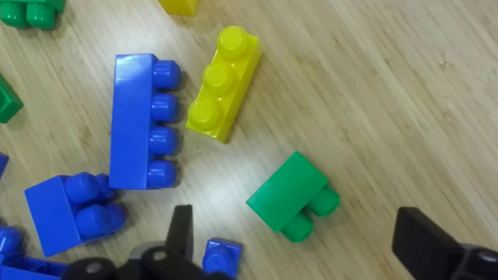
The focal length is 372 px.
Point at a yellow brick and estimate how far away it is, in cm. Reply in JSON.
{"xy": [224, 84], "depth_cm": 30.8}
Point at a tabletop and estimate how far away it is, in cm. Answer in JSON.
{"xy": [409, 91], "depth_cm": 33.0}
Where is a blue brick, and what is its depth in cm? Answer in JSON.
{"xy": [222, 258], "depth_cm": 32.3}
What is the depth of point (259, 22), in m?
0.355
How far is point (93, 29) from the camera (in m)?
0.387
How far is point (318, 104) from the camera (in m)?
0.346
